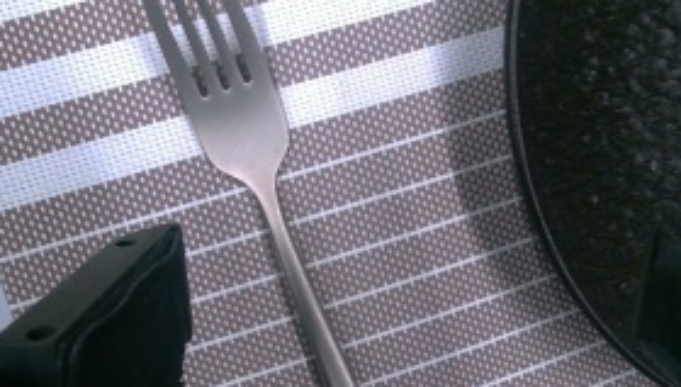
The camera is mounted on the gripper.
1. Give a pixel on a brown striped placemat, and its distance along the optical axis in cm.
(434,225), 15.1 cm
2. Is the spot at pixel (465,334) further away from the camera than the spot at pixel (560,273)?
Yep
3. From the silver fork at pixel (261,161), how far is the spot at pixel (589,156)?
8.8 cm
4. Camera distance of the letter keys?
Not in this picture
